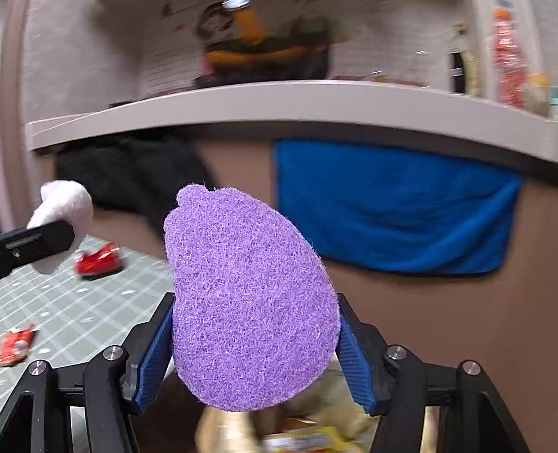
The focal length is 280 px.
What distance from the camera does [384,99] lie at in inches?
11.53

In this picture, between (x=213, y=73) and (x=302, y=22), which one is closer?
(x=213, y=73)

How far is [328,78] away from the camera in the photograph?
833 millimetres

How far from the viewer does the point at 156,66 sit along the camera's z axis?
1047mm

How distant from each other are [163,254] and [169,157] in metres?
0.221

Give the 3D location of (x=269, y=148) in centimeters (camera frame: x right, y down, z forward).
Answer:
(-1.3, -11.3, 39.4)

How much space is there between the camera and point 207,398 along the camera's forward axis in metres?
0.082

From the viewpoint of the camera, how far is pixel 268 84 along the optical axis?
338 mm

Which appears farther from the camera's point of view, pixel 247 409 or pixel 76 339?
pixel 76 339

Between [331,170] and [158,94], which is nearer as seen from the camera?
[331,170]

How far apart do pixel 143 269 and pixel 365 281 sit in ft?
1.399

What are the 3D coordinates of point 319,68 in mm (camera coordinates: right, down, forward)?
(147, -538, 829)

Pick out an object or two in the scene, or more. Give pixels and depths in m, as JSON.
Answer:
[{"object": "basket", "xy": [220, 452], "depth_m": 0.202}, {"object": "wad", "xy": [67, 209], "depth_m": 0.122}]

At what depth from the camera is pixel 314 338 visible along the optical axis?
0.095 meters

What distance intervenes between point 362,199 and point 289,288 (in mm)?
283

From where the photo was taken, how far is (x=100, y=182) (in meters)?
0.543

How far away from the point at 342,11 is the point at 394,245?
837 millimetres

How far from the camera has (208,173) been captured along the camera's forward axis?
0.435 metres
